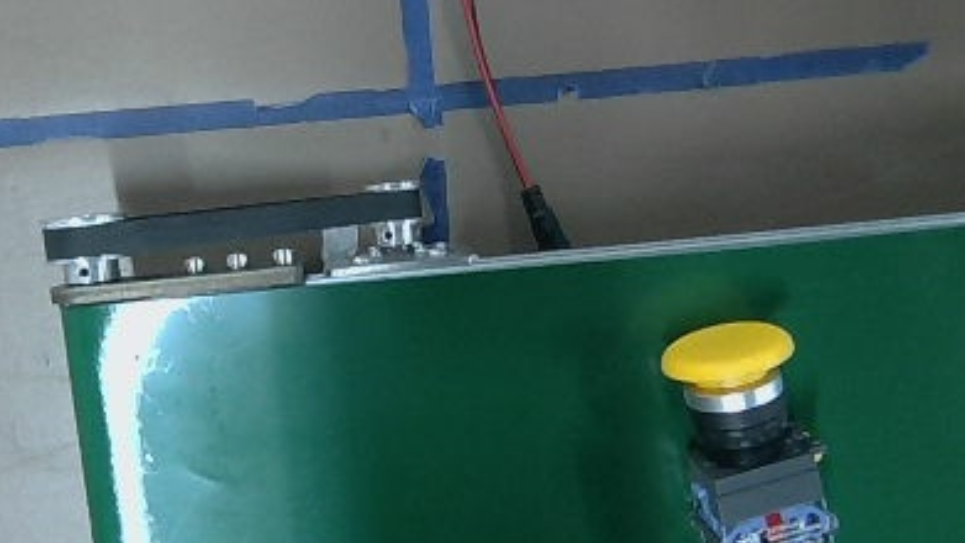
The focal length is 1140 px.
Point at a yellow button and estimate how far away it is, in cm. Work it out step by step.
Position in the image: (721, 359)
Edges: (661, 366), (793, 347)
Size in the image = sqrt((793 - 661)^2 + (366 - 347)^2) = 133 px
True size ≈ 3.9 cm
Distance = focal length * true size / size in the image = 1140 * 3.9 / 133 = 33.4 cm
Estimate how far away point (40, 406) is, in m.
0.438
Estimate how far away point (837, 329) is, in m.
0.362
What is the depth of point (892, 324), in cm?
36.2
